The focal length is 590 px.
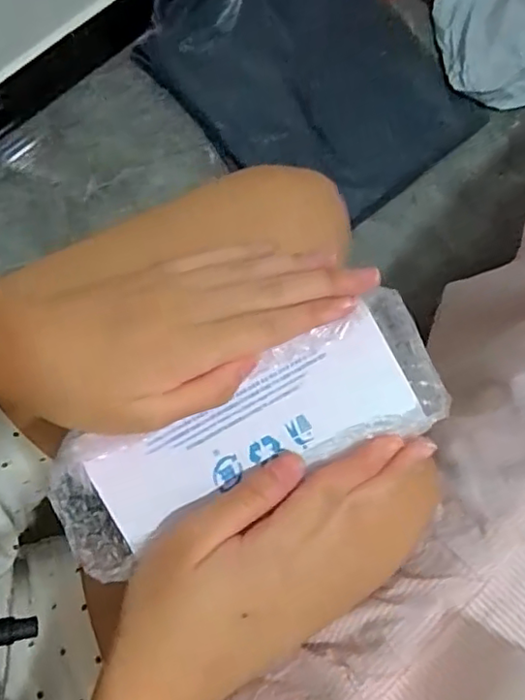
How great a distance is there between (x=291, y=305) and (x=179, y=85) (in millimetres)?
724

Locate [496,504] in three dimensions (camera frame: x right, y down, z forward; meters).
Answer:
(0.150, 0.099, 0.379)

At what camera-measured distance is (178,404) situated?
0.831 ft

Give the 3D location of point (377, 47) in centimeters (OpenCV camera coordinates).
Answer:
(17.8, -46.8, 91.1)

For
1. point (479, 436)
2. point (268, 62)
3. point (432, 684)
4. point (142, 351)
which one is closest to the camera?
point (142, 351)

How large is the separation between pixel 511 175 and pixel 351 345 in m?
0.771

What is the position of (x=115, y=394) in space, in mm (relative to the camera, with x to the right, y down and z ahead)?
(-60, 18, 245)

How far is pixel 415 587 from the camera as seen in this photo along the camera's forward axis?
0.372 meters

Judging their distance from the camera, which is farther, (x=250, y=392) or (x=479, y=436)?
(x=479, y=436)

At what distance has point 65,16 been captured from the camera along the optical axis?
75.6cm

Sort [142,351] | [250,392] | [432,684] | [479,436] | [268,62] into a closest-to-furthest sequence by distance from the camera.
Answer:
[142,351], [250,392], [432,684], [479,436], [268,62]

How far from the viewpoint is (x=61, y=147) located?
865 millimetres

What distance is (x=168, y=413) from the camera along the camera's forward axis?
25.5cm

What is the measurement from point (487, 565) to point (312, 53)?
30.55 inches

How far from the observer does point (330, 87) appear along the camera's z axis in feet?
2.912

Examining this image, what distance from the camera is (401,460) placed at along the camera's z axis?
0.885ft

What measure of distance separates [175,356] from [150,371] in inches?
0.49

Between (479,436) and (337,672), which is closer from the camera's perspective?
(337,672)

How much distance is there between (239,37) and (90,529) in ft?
2.598

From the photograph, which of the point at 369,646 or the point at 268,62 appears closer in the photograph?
the point at 369,646

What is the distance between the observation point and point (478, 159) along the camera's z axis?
2.967 ft

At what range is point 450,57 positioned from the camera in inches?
35.20
